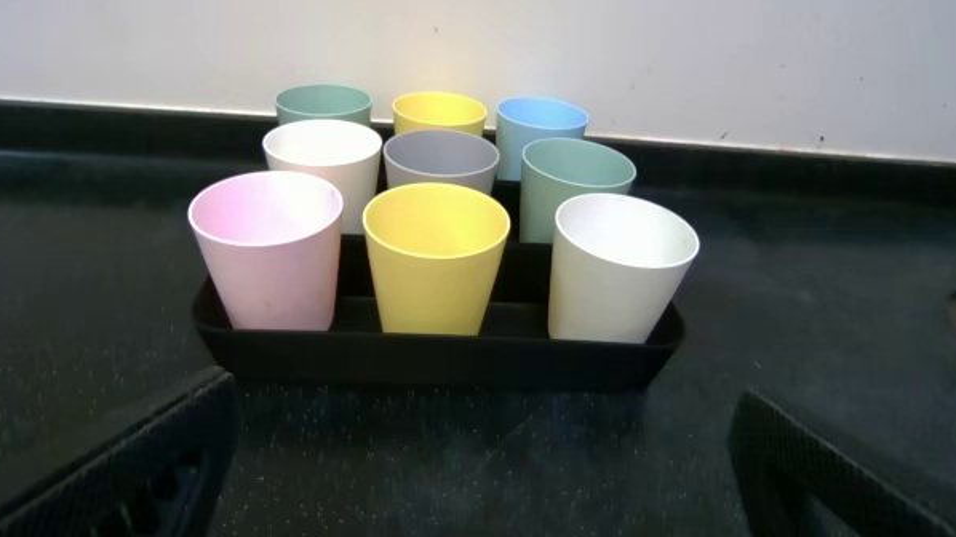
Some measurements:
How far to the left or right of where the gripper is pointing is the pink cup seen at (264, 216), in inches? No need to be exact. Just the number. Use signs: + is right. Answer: -5
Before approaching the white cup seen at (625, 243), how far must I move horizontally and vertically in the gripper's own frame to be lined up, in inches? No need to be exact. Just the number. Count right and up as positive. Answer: [3, -2]
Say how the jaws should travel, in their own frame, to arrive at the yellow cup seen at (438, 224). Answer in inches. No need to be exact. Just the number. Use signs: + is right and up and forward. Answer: [-1, -2, 8]
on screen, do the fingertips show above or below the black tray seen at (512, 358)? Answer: below
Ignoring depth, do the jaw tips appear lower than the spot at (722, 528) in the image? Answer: no
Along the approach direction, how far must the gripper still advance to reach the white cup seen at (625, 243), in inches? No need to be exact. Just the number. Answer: 8
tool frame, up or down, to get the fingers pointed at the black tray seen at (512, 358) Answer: down
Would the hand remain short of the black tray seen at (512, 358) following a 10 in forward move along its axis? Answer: no
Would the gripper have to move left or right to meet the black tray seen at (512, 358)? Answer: right
